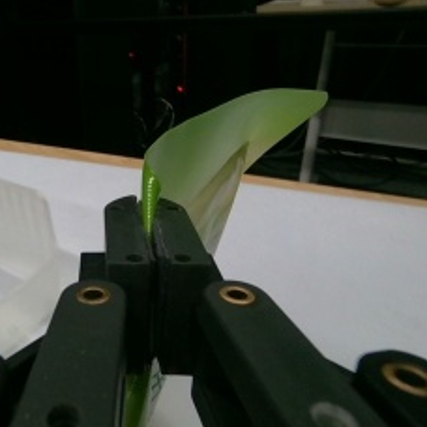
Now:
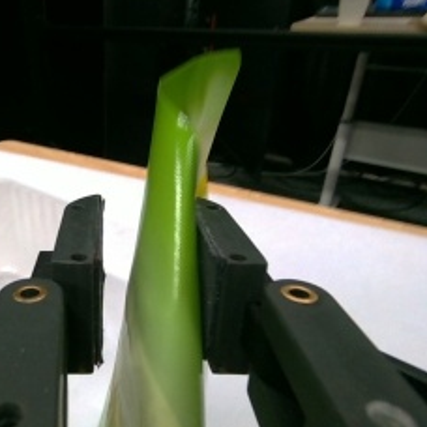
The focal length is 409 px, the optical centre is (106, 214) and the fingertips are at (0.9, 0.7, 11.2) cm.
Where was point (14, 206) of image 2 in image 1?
out of view
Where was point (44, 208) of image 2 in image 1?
[3, 195]
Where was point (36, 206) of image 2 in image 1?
out of view
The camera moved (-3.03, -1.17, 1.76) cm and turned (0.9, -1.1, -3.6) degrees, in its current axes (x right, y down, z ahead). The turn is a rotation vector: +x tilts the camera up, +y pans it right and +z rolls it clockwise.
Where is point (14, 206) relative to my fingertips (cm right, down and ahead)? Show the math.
Same point in image 1: out of view, so can't triangulate
Estimated depth ≈ 35.0 cm
Right of the camera = (x - centre x) * depth / focal length = (14 - 106) * 35.0 / 409 = -7.9 cm
Down from the camera = (y - centre y) * depth / focal length = (206 - 214) * 35.0 / 409 = -0.7 cm
Offset = (right, down, depth) - fingertips = (-7.9, -0.7, 35.0) - (0.9, 0.7, 11.2) = (-8.8, -1.4, 23.8) cm
Is that point where the fingertips would close? no
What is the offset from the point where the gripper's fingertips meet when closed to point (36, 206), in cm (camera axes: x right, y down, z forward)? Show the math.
Same point in image 1: out of view, so can't triangulate
Estimated depth ≈ 33.4 cm
Right of the camera = (x - centre x) * depth / focal length = (36 - 106) * 33.4 / 409 = -5.7 cm
Down from the camera = (y - centre y) * depth / focal length = (206 - 214) * 33.4 / 409 = -0.7 cm
Offset = (right, down, depth) - fingertips = (-5.7, -0.7, 33.4) - (0.9, 0.7, 11.2) = (-6.6, -1.4, 22.2) cm
Is that point where the fingertips would close? no
